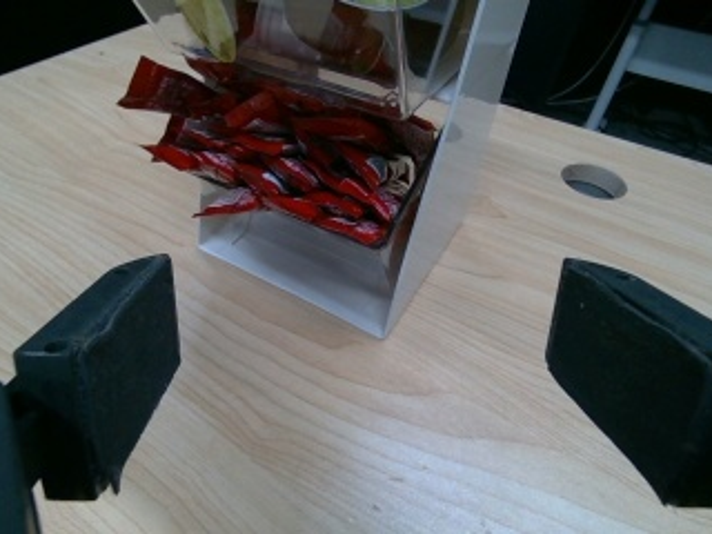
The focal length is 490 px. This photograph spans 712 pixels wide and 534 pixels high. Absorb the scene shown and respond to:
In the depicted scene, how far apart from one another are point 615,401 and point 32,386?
89 millimetres

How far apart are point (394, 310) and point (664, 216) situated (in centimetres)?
24.1

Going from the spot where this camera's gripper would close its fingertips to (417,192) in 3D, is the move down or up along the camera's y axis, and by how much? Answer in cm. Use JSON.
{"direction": "up", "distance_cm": 4.1}

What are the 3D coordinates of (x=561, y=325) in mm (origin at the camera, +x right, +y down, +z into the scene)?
(39, 11, 96)

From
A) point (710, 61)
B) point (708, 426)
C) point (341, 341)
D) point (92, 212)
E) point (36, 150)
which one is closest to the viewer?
point (708, 426)

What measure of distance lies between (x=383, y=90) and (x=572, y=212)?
0.247m

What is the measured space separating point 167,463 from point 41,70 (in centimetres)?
46.0

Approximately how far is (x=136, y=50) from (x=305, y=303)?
415 millimetres

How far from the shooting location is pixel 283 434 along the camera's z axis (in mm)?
229

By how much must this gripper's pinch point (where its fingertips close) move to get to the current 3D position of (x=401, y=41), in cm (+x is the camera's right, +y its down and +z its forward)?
(1.4, -7.9, 4.3)

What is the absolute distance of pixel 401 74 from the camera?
0.166 metres

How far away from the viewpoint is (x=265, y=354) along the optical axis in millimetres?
259

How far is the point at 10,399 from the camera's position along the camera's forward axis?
0.199 feet

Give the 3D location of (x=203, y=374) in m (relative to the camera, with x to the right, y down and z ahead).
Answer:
(-0.079, 0.056, 0.247)

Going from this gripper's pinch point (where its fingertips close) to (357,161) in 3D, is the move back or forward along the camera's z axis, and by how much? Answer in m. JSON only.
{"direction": "forward", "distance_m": 0.096}

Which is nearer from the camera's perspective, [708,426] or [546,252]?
[708,426]

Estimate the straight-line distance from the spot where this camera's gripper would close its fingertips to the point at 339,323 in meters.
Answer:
0.168

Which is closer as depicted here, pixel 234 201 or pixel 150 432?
pixel 234 201

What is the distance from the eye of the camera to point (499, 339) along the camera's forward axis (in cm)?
27.9

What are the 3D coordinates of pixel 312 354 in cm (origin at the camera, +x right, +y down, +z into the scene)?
(-2.4, 4.8, 26.1)

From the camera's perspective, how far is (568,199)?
38.0 cm

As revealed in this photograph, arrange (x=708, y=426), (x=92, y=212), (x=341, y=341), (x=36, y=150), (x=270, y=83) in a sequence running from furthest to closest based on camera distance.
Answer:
1. (x=36, y=150)
2. (x=92, y=212)
3. (x=341, y=341)
4. (x=270, y=83)
5. (x=708, y=426)

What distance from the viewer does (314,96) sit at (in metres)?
0.188

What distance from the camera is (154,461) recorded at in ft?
0.702

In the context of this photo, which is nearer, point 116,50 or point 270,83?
point 270,83

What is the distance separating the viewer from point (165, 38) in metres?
0.205

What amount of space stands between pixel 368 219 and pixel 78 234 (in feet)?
0.707
